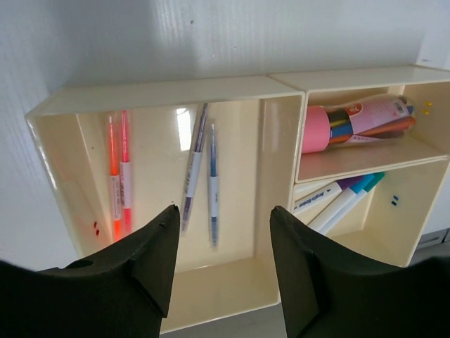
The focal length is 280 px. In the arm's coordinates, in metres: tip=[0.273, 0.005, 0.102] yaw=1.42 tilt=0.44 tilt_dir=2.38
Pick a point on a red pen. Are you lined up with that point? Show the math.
Red pen: pixel (125, 163)
Where the gripper would land: (191, 136)
Offset right in the image ≈ -0.059 m
Offset up in the image ≈ -0.017 m
Image right, in the arm's axes = (cos(yaw), sin(yaw)) = (cos(1.42), sin(1.42)) = (0.150, 0.989)
Image up, in the arm's axes = (-sin(yaw), cos(yaw)) = (-0.989, 0.150)
Move = offset right * image right + offset up * image up = -0.059 * (0.150, 0.989) + (-0.017) * (-0.989, 0.150) = (0.008, -0.061) m
Goal = tip + move = (0.273, 0.005) + (0.008, -0.061) = (0.281, -0.056) m
Distance to move = sqrt(0.008^2 + (-0.061)^2) = 0.062 m
Lined up (within 0.02 m)? 0.062 >= 0.02, so no
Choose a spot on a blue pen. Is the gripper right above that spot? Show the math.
Blue pen: pixel (213, 186)
Where the gripper would land: (191, 136)
Offset right in the image ≈ 0.017 m
Offset up in the image ≈ -0.052 m
Image right, in the arm's axes = (cos(yaw), sin(yaw)) = (cos(1.42), sin(1.42)) = (0.150, 0.989)
Image up, in the arm's axes = (-sin(yaw), cos(yaw)) = (-0.989, 0.150)
Move = offset right * image right + offset up * image up = 0.017 * (0.150, 0.989) + (-0.052) * (-0.989, 0.150) = (0.054, 0.009) m
Goal = tip + move = (0.273, 0.005) + (0.054, 0.009) = (0.327, 0.014) m
Distance to move = sqrt(0.054^2 + 0.009^2) = 0.055 m
Lined up (within 0.02 m)? 0.055 >= 0.02, so no
